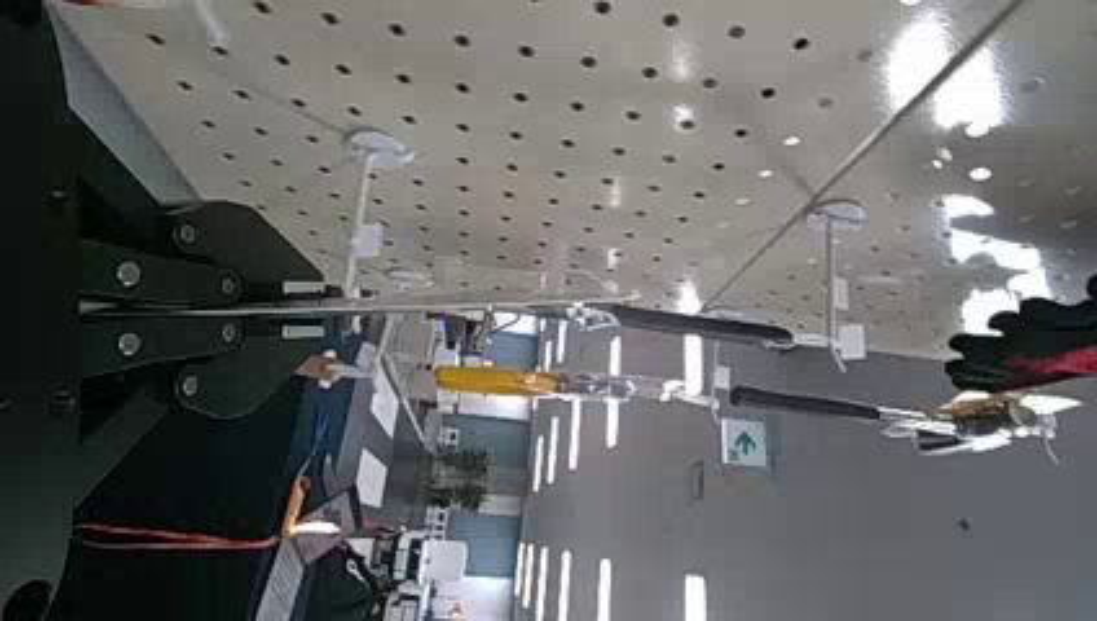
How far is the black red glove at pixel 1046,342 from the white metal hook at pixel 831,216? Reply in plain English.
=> Somewhere around 137 mm.
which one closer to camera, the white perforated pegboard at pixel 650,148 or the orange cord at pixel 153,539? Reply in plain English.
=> The white perforated pegboard, it seems.
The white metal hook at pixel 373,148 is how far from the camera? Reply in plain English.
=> It's roughly 323 mm from the lens.
